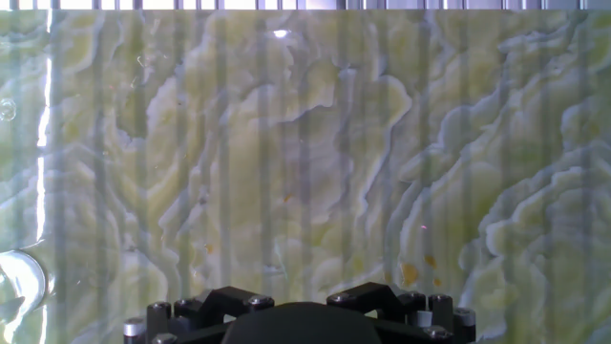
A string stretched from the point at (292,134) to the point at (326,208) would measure eight centimetres.
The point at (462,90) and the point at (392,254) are eighteen centimetres apart.
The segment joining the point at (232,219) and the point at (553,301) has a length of thirty-three centimetres.
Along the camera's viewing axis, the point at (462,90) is forty-three centimetres out.
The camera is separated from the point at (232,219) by forty-two centimetres.
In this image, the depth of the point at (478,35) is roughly forty-three centimetres.
